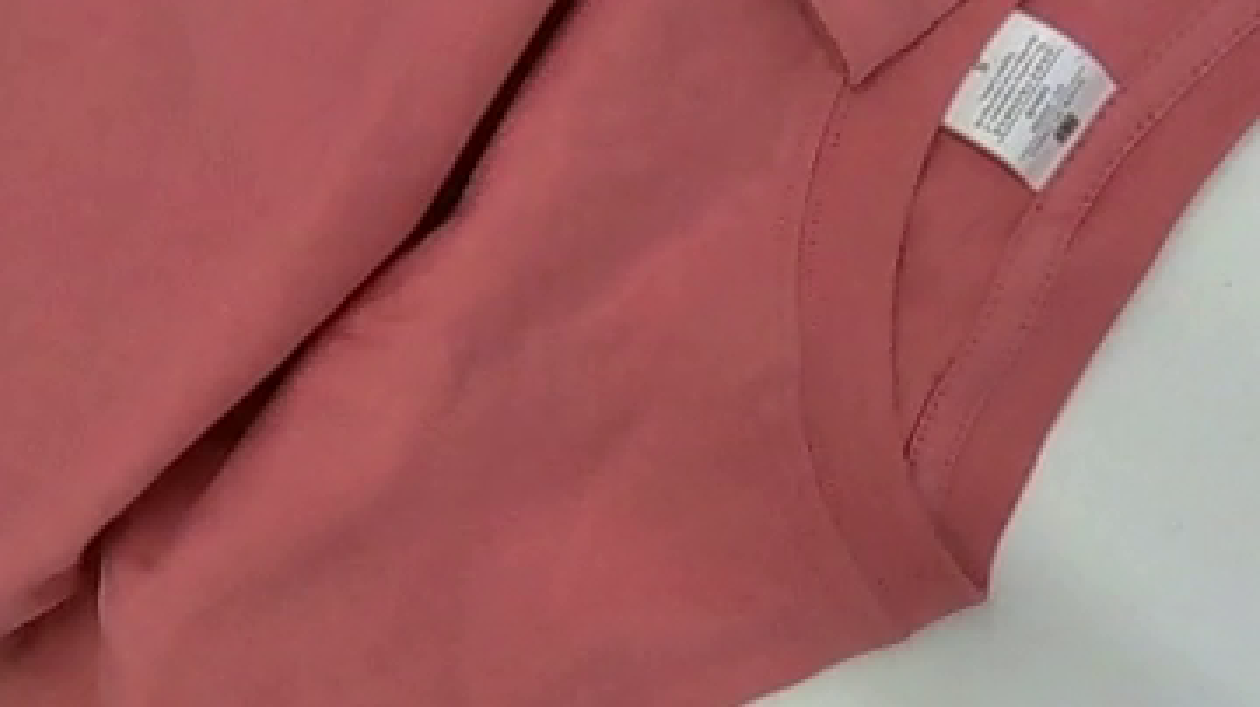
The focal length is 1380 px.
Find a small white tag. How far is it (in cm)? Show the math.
Position in the image: (1034, 85)
Opposite edges: (990, 154), (1070, 40)
Size in the image = √((1070 − 990)² + (154 − 40)²) = 139 px
Actual size ≈ 2.7 cm
Depth = focal length × actual size ÷ size in the image = 1380 × 2.7 ÷ 139 = 26.8 cm
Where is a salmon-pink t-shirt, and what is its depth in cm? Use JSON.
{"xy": [313, 243], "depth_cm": 26.0}
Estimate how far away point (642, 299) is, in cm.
28.8
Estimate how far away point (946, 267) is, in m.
0.280
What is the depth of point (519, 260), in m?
0.269
